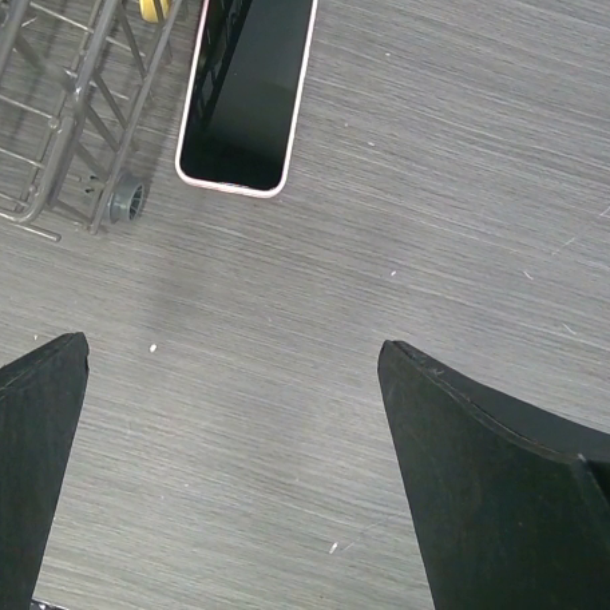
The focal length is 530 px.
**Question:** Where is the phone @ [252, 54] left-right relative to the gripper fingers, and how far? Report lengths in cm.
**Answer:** 1.0 cm to the right.

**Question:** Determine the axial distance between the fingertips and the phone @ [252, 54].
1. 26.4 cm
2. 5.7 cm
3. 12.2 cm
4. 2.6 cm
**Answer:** 1

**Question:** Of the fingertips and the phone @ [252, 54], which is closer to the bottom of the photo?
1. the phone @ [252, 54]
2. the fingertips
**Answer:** 2

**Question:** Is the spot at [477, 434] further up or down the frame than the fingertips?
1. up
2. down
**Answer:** 2

